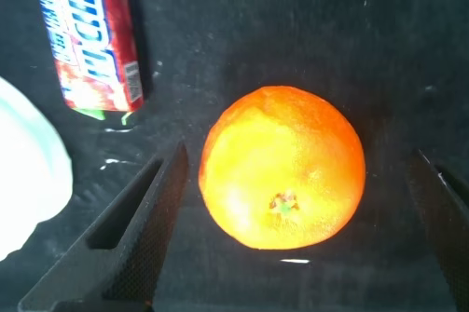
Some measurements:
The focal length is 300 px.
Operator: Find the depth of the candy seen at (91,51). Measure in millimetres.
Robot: Its depth is about 121 millimetres.
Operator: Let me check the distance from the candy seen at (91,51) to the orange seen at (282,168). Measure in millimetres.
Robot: My estimate is 90 millimetres.
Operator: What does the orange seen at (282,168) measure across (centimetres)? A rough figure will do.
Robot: Somewhere near 7 centimetres.
